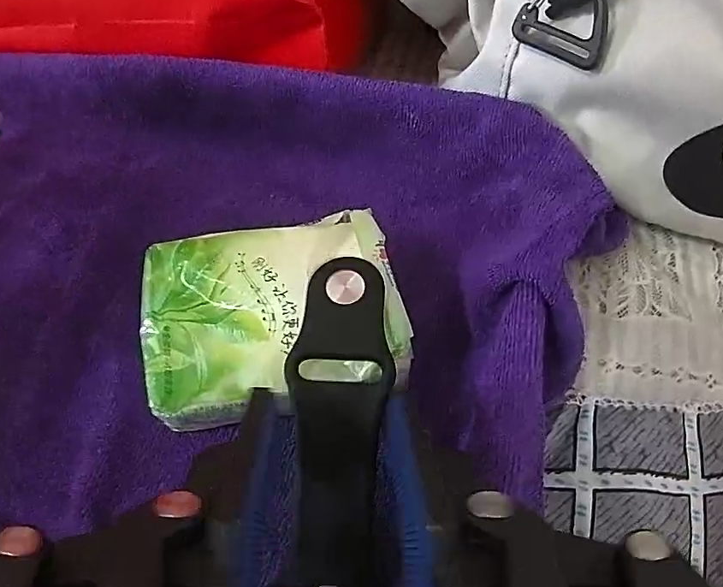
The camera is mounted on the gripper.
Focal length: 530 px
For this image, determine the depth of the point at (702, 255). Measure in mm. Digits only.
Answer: 188
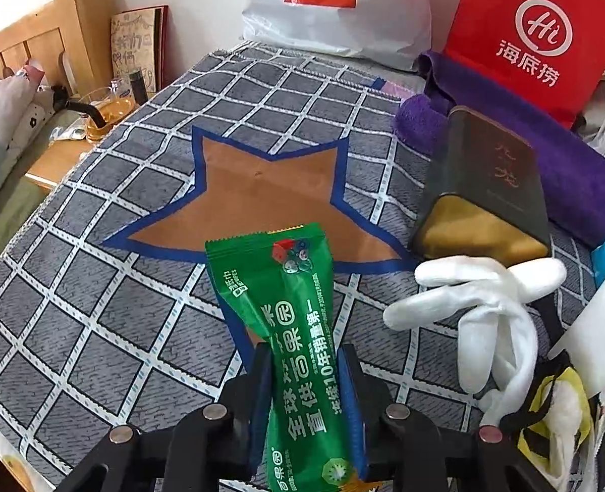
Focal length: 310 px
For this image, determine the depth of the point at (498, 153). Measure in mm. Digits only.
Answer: 171
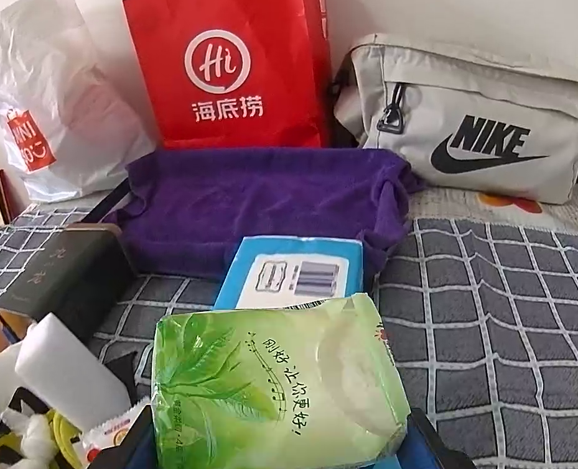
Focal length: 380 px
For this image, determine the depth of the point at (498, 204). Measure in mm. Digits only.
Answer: 406
